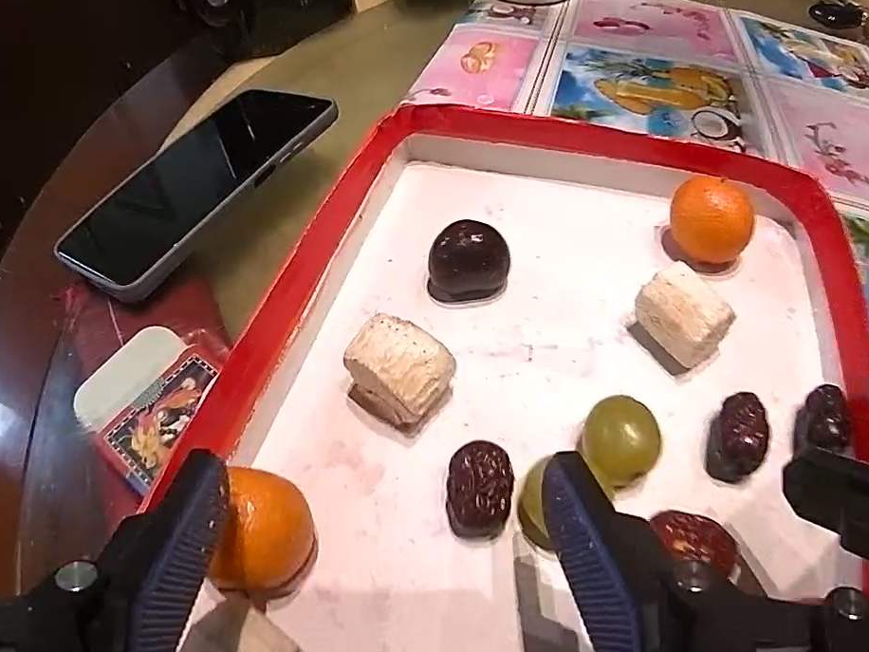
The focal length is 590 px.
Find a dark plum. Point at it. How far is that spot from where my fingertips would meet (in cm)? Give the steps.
Where the fingertips would meet: at (384, 457), depth ≈ 13.1 cm
Dark plum: at (469, 260), depth ≈ 20.0 cm
Forward = object depth − fingertip depth = 20.0 − 13.1 = 6.9 cm
Right of the fingertips ≈ 2.9 cm
Down from the fingertips ≈ -5.0 cm
Total distance = √(forward² + right² + down²) = √(6.9² + 2.9² + (-5.0)²) = 9.0 cm
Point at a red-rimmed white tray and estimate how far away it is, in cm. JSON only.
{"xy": [298, 310], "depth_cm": 20.2}
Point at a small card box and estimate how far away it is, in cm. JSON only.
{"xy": [151, 415], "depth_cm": 20.8}
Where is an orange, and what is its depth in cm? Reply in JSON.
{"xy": [260, 529], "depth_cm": 13.1}
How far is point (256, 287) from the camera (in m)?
0.251
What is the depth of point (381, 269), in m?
0.231
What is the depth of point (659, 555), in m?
0.079
